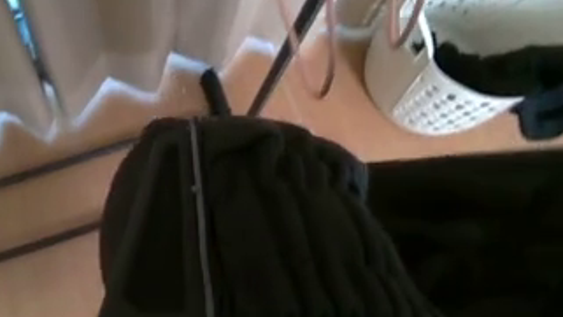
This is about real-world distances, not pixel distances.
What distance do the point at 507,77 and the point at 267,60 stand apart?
1.731 feet

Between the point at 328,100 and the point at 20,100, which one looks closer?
the point at 20,100

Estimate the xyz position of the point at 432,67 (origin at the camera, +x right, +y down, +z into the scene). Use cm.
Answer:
(27.8, -17.4, 116.7)

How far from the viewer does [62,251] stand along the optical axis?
1192 mm

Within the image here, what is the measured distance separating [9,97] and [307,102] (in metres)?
0.699

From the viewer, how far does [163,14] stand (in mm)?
1072

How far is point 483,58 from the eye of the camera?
147.9 centimetres

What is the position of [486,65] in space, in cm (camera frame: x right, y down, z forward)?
(45.4, -21.1, 141.5)

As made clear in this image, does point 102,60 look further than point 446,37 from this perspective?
No

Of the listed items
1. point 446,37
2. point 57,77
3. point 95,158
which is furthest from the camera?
point 446,37

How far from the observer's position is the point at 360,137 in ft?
4.723

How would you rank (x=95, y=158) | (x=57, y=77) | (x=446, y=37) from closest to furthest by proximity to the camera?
1. (x=57, y=77)
2. (x=95, y=158)
3. (x=446, y=37)

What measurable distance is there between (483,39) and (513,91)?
30.9 cm

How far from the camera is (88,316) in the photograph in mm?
1165

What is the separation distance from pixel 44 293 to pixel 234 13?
0.710 meters

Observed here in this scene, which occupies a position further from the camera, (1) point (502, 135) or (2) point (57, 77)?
(1) point (502, 135)

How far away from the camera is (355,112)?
4.783ft

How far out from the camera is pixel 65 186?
1.239 metres

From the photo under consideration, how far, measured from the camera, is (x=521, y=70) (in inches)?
51.06

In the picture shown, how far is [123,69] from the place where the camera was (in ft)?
4.049

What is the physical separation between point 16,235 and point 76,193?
16.1 cm

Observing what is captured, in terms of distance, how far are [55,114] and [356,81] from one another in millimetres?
740

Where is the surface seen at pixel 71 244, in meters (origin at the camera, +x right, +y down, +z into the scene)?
(-0.463, 0.191, 1.202)
